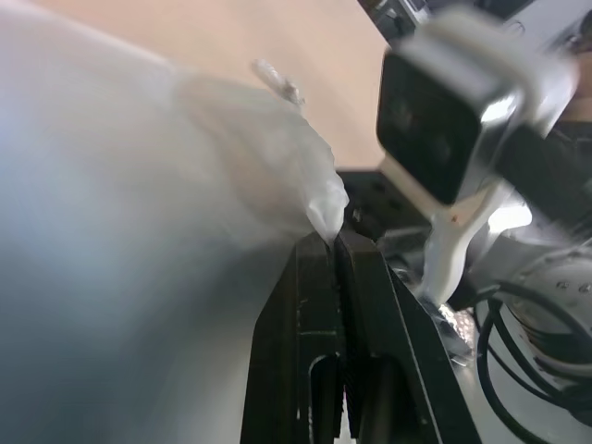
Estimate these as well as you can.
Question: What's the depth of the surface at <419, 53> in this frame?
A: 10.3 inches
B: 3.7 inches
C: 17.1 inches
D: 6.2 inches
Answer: B: 3.7 inches

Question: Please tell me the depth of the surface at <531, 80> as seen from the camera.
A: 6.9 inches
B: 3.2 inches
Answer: B: 3.2 inches

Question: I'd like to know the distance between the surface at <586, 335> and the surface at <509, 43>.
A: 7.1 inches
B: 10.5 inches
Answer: A: 7.1 inches

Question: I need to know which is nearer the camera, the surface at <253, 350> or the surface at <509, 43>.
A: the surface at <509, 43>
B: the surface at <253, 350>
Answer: B: the surface at <253, 350>

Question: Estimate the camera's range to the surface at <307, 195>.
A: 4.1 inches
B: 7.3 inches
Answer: A: 4.1 inches

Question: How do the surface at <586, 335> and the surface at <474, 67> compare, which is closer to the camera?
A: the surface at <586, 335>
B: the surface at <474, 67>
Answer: B: the surface at <474, 67>

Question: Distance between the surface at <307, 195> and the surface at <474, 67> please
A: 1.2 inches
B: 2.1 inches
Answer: B: 2.1 inches

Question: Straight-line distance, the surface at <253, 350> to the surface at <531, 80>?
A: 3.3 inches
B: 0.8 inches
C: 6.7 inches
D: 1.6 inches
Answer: A: 3.3 inches

